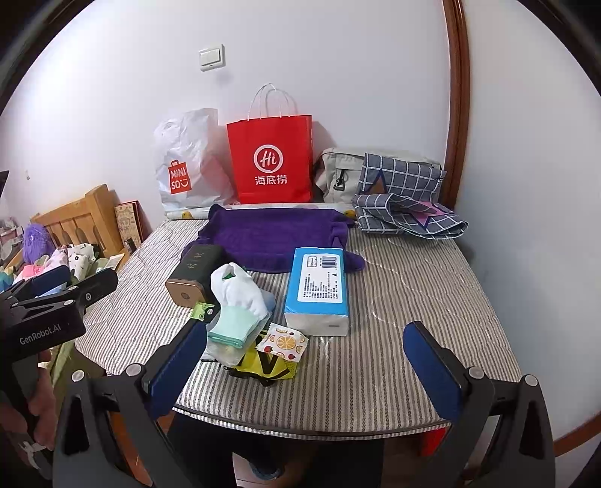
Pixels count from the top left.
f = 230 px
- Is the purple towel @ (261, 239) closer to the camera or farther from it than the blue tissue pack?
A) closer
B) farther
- B)
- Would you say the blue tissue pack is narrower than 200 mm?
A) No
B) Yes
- B)
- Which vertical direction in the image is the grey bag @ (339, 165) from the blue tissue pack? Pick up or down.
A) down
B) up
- B)
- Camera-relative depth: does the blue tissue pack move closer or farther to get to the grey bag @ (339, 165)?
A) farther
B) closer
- A)
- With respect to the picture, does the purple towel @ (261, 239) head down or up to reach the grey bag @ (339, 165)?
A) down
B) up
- B)
